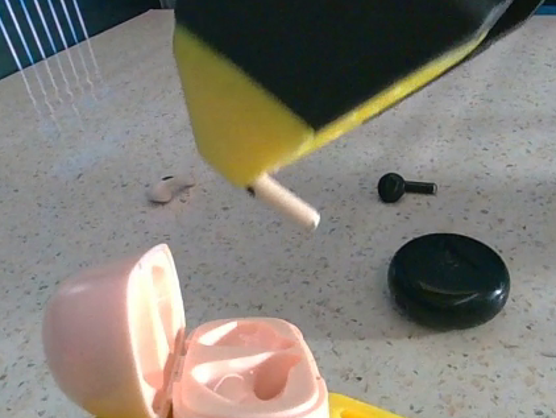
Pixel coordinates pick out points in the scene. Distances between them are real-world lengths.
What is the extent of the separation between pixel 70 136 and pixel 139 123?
0.06 metres

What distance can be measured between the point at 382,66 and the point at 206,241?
20.9 cm

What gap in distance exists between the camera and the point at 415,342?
0.21 metres

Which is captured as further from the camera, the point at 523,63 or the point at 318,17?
the point at 523,63

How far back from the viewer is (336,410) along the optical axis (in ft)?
0.24

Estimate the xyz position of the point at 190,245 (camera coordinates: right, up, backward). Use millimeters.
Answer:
(-49, -21, -284)

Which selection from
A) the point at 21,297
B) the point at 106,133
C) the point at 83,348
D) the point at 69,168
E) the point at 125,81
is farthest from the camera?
the point at 125,81

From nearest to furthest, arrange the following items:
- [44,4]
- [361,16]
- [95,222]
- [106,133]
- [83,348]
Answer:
[83,348]
[361,16]
[95,222]
[106,133]
[44,4]

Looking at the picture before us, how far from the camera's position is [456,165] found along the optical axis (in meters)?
0.32

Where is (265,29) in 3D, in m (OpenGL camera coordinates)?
(-0.002, 0.032, -0.093)

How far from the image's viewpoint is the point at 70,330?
0.06 meters

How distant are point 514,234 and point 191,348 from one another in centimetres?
22.5

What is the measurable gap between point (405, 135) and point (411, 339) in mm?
181

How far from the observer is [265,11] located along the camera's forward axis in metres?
0.09

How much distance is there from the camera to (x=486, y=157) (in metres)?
0.32

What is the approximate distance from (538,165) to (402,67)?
0.26 meters

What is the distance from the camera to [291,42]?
0.09 metres

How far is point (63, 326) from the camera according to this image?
0.06 meters

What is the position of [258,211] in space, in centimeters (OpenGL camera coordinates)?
(-1.2, -0.2, -30.3)

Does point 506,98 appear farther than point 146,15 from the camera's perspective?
No

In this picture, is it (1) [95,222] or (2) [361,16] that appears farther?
(1) [95,222]

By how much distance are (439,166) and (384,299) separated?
0.12 metres

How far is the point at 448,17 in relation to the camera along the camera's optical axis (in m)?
0.08
